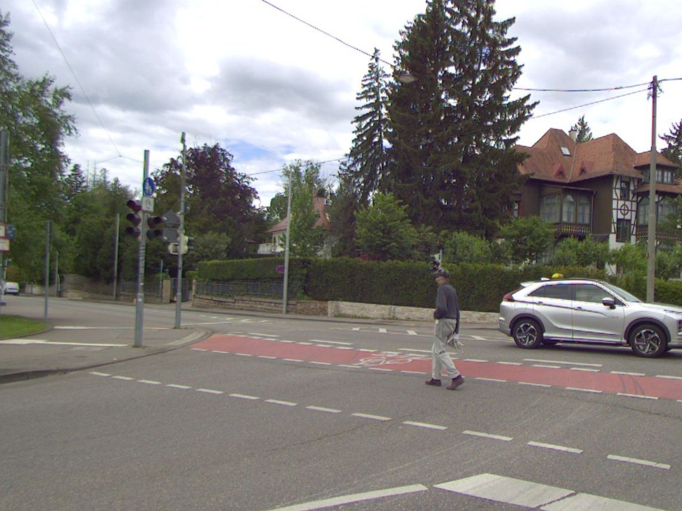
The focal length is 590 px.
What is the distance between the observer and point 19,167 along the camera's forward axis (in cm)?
2097

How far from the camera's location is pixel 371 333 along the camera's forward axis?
53.3 feet

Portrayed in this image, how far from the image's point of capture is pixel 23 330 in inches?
594

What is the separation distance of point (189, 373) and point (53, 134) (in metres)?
16.0

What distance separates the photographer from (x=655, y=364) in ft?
32.7

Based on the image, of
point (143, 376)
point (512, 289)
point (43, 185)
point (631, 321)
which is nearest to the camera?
point (143, 376)

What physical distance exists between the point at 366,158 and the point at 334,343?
46.5 metres

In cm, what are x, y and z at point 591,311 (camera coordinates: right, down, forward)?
(559, 120, 1271)

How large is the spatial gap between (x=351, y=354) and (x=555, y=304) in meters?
5.03

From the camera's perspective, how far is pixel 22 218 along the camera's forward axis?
64.5 ft

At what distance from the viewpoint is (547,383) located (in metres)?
8.13

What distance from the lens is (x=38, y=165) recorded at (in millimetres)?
21327

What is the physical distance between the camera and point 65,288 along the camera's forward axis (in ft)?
257

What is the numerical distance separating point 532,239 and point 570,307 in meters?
23.4

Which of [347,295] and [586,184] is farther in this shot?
[586,184]

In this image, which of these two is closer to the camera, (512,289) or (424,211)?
(512,289)

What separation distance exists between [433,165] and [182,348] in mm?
29949

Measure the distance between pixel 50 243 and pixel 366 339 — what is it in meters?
15.1

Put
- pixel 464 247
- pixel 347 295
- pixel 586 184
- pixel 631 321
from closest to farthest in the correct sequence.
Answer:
pixel 631 321
pixel 347 295
pixel 464 247
pixel 586 184

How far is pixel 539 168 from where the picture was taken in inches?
2131

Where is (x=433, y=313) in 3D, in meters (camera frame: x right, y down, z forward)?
(1.30, 0.78, 8.13)

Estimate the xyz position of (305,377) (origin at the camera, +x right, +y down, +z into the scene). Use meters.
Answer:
(-0.53, 1.79, 8.97)

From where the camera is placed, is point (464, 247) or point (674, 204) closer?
point (464, 247)
